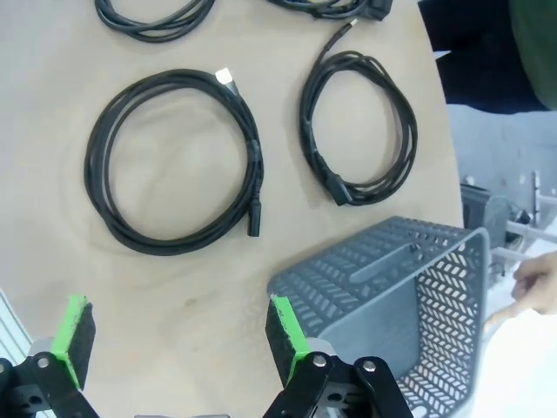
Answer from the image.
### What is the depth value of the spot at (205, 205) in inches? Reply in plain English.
Looks like 11.7 in.

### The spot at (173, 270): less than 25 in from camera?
Yes.

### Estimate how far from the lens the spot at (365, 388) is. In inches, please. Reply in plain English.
Depth: 3.2 in.

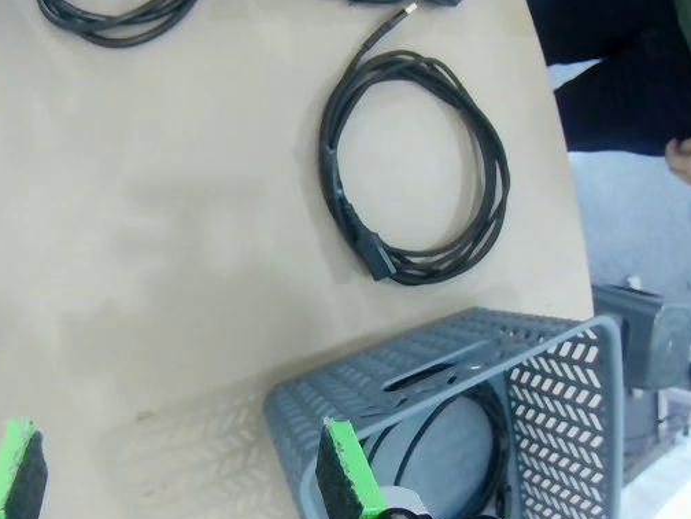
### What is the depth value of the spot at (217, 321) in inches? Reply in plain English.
Looks like 12.6 in.

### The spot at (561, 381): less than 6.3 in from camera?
No.

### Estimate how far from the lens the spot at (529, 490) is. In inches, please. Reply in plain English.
Depth: 16.1 in.

